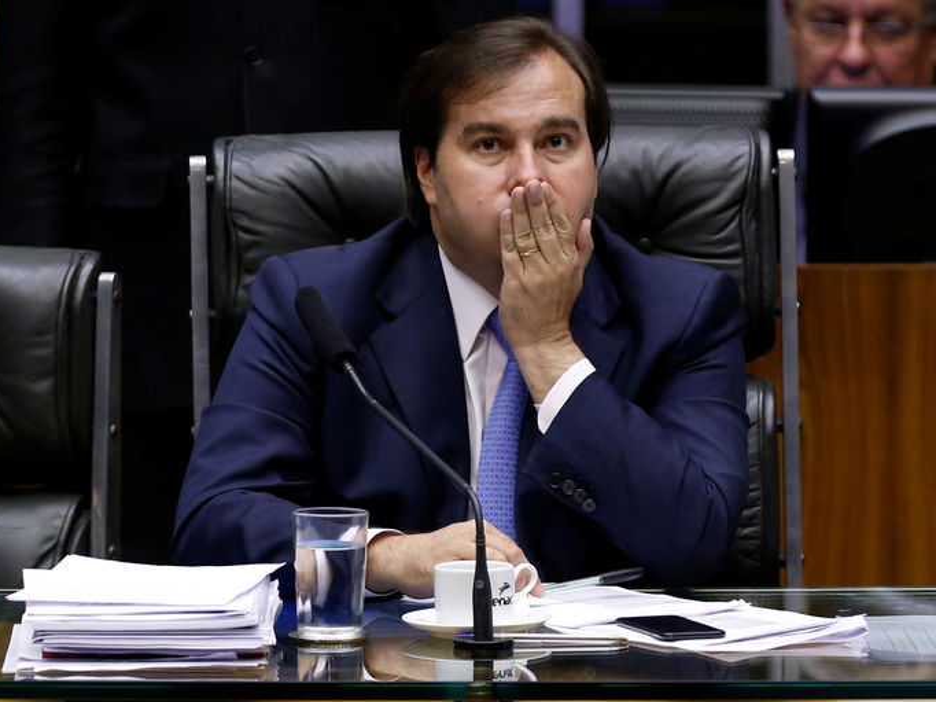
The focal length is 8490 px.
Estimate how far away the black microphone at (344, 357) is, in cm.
746.1
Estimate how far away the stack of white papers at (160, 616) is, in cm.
724.0
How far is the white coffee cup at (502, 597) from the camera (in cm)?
736.2
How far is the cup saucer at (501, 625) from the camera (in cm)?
735.0
